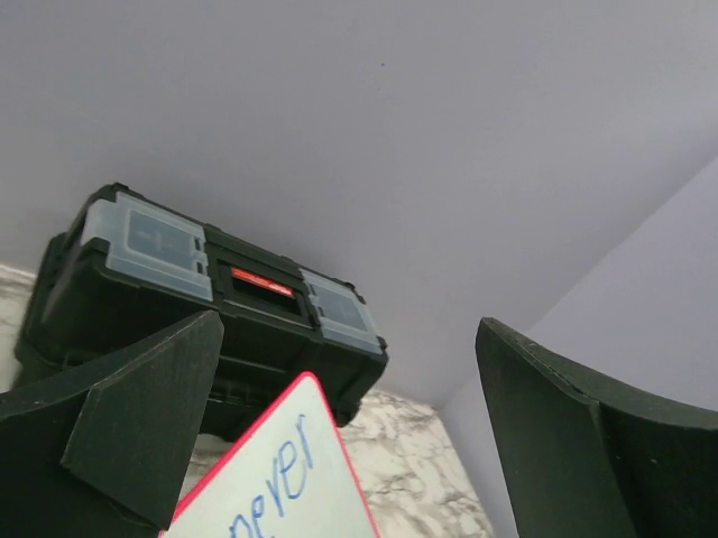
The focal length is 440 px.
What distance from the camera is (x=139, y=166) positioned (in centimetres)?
55.0

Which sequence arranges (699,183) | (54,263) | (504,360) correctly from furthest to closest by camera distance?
(699,183) → (54,263) → (504,360)

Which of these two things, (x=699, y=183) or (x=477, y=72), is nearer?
(x=477, y=72)

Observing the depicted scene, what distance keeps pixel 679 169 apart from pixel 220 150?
820 millimetres

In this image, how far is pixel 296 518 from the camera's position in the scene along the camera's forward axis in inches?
16.44

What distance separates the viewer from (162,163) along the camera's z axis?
0.56m

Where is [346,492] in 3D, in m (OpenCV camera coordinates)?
(-0.019, 0.257, 0.515)

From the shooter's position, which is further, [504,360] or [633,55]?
[633,55]

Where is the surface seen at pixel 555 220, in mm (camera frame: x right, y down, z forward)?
(358, -100, 808)

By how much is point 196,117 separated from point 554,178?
57.5 centimetres

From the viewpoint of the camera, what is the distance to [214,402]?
490 mm

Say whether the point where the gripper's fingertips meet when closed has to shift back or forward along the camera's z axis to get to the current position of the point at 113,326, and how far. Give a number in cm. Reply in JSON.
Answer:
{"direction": "forward", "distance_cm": 25.6}

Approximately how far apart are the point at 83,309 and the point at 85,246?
0.06 m

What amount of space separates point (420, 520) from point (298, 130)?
2.094 feet

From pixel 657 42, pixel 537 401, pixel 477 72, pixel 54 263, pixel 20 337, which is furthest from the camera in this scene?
pixel 657 42

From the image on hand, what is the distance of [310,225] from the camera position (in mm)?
671

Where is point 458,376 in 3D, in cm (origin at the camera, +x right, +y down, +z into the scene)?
(22.2, 23.5, 101.3)

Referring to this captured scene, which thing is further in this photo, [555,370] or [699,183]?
[699,183]

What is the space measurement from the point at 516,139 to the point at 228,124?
1.415 ft

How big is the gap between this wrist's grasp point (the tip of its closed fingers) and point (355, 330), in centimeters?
46.0

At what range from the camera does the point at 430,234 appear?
29.40 inches

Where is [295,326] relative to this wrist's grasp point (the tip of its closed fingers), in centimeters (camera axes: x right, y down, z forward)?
(-7.2, 4.3, 36.8)

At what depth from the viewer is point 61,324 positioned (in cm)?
38.9

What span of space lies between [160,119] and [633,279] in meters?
0.85

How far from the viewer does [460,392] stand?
1.04 metres

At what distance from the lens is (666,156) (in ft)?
2.59

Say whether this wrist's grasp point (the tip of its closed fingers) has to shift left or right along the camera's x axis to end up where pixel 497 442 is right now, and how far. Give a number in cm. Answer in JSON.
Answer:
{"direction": "right", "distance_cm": 4.5}
